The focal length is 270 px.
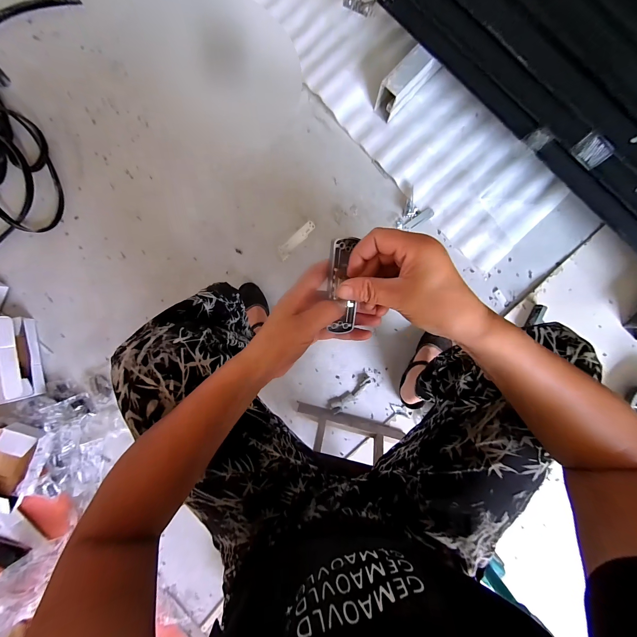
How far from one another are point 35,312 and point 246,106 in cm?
86.4

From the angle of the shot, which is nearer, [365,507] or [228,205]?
[365,507]

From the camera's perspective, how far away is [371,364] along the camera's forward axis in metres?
0.807

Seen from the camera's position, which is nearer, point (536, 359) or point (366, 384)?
point (536, 359)

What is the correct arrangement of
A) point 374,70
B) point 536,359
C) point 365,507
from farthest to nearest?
point 374,70
point 365,507
point 536,359

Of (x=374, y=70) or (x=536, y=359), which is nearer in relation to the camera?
(x=536, y=359)

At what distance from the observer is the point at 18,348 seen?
73.7cm

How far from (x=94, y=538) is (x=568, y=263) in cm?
116.3

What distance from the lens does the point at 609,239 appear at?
2.550 ft

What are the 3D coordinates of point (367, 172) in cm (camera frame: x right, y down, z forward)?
(14.3, -43.0, 80.3)

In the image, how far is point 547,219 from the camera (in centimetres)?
82.6

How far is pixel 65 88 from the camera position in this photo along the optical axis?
31.10 inches

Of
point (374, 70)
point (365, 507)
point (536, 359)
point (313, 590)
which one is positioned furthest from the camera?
point (374, 70)

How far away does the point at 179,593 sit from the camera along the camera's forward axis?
79.4 centimetres

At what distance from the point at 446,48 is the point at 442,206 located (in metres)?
0.368

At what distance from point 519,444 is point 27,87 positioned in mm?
1449

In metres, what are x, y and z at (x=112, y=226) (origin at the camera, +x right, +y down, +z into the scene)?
(-0.604, -0.271, 0.800)

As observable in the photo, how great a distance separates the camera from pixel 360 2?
660 millimetres

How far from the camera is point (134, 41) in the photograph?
0.803 metres

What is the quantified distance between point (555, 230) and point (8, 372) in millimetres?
1585

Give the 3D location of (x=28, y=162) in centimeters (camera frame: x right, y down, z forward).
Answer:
(-83.0, -44.6, 77.9)

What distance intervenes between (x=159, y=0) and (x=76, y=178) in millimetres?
577

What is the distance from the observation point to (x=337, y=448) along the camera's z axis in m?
0.797
